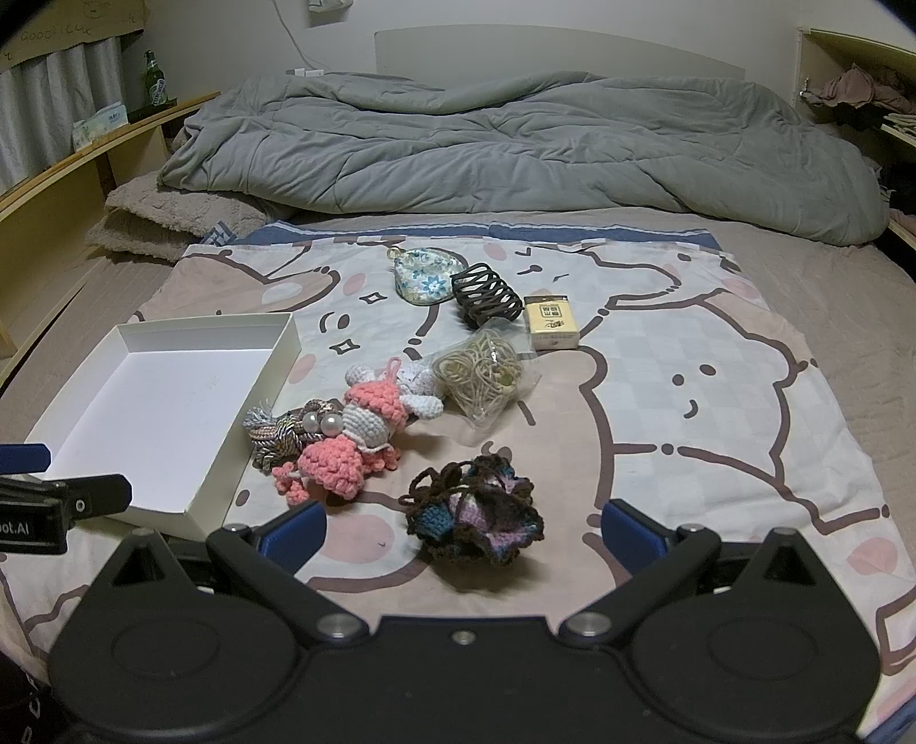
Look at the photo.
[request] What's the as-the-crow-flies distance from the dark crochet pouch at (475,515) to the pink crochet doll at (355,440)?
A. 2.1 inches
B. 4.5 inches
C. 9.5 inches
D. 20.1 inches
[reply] B
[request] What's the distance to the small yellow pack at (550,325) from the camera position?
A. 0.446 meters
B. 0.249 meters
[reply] A
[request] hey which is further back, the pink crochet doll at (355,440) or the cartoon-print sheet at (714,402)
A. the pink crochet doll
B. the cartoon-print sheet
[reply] B
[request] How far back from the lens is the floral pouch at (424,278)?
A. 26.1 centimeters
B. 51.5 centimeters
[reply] B
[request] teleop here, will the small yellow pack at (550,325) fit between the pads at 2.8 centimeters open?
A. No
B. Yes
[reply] A
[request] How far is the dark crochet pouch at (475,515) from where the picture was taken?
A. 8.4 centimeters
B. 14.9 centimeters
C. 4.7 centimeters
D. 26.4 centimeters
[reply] D
